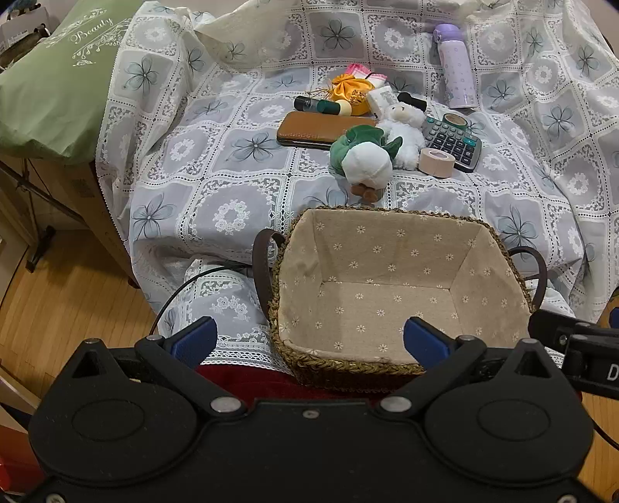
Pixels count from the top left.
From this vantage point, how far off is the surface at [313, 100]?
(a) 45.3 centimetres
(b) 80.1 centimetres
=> a
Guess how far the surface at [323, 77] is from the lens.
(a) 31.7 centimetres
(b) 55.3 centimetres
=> b
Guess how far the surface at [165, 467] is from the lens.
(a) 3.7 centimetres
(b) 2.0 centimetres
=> a
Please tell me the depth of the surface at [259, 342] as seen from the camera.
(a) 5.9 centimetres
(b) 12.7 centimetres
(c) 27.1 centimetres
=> c
